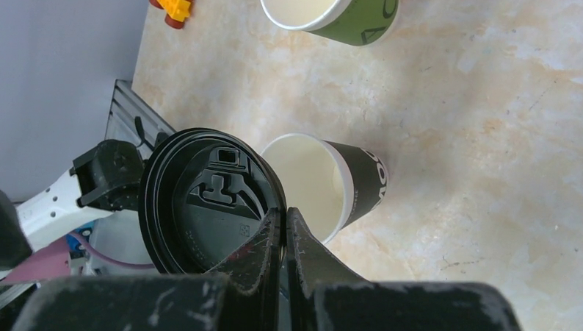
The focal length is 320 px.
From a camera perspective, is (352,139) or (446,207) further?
(352,139)

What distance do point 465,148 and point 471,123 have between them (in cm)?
2.1

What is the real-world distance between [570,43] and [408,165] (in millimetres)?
143

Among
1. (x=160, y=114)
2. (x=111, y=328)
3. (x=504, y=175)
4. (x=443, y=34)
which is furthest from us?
(x=160, y=114)

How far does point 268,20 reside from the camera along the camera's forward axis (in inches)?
15.49

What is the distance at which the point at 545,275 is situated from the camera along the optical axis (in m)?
0.23

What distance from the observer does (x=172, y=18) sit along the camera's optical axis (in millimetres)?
481

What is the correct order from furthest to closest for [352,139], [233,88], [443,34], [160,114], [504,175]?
[160,114] > [233,88] > [352,139] > [443,34] > [504,175]

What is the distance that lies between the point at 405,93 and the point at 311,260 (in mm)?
248

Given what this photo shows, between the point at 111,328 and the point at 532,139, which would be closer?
the point at 111,328

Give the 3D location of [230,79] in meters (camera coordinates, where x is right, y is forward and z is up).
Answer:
(-0.085, 0.443, 0.119)

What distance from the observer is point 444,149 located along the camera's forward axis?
0.27 meters

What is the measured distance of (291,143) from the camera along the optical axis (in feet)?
0.82

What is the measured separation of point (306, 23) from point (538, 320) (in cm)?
28.2

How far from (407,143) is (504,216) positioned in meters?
0.10

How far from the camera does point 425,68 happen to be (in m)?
0.28

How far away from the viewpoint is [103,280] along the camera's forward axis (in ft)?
0.11

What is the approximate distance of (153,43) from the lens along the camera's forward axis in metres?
0.57

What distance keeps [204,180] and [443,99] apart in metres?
0.21

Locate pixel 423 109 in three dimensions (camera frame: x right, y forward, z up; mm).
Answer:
(118, 283, 50)

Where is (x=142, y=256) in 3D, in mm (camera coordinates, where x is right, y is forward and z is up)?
(-294, 622, -178)

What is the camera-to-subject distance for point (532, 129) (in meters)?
0.23

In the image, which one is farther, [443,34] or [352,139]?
[352,139]
